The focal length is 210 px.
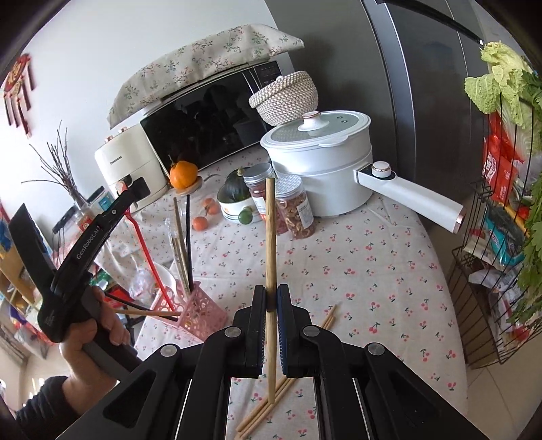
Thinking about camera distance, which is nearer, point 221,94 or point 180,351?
point 180,351

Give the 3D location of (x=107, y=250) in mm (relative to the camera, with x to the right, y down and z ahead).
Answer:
(-674, 50, 653)

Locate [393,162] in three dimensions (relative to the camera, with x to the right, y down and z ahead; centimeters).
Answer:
(35.7, -22.5, 51.5)

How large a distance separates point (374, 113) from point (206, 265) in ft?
2.018

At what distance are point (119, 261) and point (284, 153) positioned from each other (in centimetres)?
78.3

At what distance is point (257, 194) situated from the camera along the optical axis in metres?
0.391

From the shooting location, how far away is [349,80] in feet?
1.554

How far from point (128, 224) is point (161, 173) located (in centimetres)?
23.1

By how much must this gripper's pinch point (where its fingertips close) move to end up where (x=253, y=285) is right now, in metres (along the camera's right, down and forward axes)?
(-0.037, 0.051, 0.247)

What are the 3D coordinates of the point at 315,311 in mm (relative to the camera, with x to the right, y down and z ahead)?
(65, 112, 301)

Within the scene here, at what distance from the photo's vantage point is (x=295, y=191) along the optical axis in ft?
1.143

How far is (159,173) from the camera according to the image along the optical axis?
64.6 cm

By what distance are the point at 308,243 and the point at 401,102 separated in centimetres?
42.3

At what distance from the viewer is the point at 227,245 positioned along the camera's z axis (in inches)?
19.00

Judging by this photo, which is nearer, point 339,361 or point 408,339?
point 339,361

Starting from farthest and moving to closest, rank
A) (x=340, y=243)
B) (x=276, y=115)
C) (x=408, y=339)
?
(x=276, y=115)
(x=340, y=243)
(x=408, y=339)

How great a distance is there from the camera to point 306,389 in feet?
0.715

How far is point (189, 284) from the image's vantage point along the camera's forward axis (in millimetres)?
272

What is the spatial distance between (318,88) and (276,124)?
0.395m

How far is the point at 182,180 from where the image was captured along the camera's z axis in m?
0.478

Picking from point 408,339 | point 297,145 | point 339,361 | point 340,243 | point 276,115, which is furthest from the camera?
point 276,115

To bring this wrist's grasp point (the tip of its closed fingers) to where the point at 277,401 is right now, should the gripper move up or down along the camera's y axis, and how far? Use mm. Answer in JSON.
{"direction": "down", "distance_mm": 177}

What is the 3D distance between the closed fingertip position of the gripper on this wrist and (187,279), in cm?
18.4

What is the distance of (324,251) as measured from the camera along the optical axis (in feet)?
1.239

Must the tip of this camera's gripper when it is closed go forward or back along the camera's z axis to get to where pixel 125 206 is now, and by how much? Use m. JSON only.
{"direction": "forward", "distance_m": 0.058}

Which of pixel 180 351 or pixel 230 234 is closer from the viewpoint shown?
pixel 180 351

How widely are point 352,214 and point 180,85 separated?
556 mm
